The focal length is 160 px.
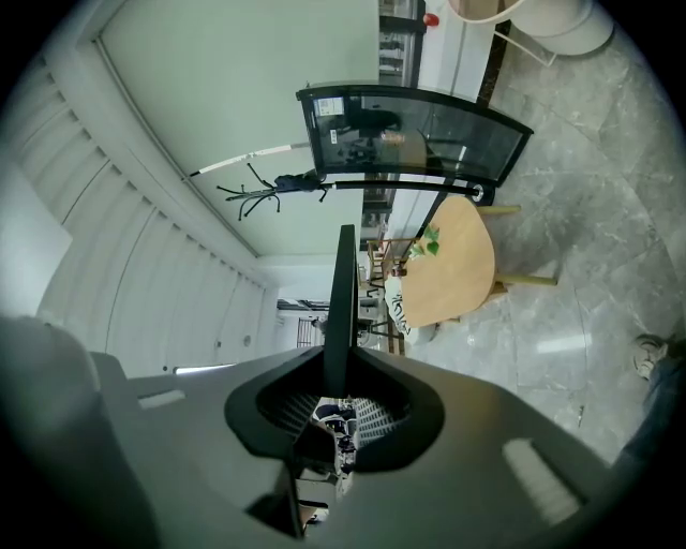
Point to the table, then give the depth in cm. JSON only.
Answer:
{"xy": [461, 256], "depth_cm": 55.0}

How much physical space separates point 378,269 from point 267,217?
1696 millimetres

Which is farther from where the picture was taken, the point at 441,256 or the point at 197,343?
the point at 197,343

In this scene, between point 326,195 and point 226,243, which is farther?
point 226,243

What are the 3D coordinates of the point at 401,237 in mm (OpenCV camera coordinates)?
(730, -391, 1830)

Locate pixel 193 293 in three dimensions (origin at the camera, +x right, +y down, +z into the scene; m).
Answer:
(-1.903, 0.299, 1.666)

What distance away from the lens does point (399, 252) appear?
203.7cm

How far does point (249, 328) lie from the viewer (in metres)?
2.81

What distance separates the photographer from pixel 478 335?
0.88m

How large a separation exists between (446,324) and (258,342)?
11.308 ft

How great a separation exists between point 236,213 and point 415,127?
2013mm

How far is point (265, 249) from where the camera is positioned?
2524mm

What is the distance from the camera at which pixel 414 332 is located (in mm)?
1547

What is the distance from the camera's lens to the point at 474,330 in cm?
92.9

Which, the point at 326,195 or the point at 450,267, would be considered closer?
the point at 450,267

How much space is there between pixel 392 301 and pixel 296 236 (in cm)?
155.4

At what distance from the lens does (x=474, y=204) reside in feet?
1.50

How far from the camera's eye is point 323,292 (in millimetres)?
3890
